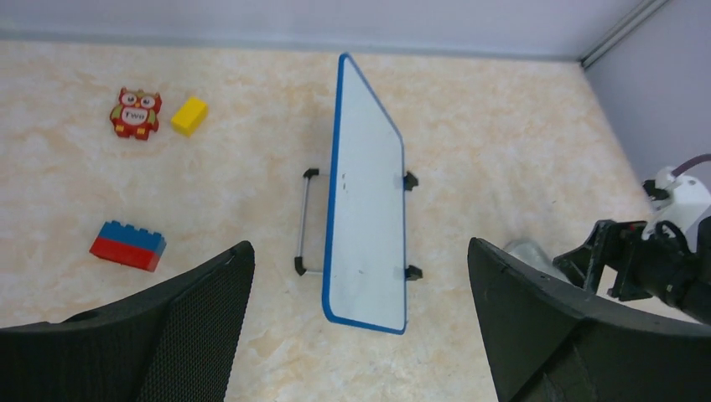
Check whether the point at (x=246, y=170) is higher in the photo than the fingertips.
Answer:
Yes.
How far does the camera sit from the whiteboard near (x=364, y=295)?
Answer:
Roughly 37.0 centimeters.
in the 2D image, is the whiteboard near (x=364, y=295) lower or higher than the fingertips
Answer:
Lower.
